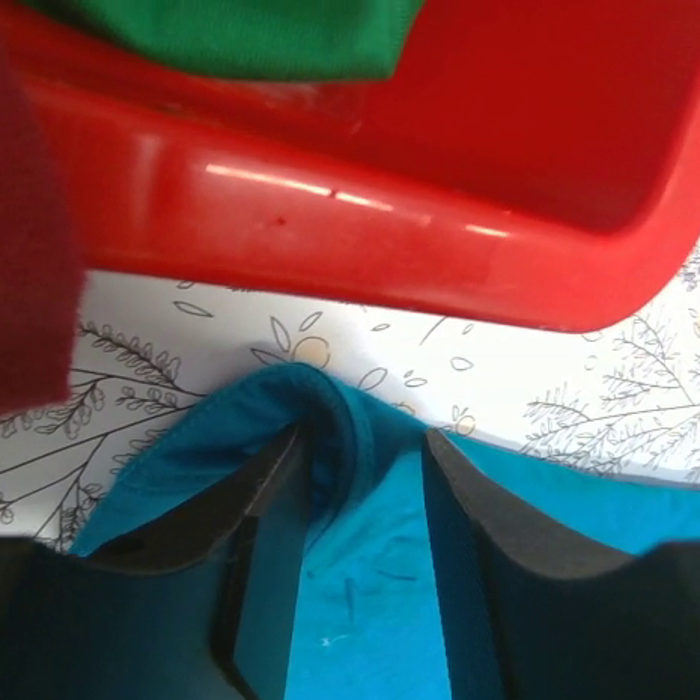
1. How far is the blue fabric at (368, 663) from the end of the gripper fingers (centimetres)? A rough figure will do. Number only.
10
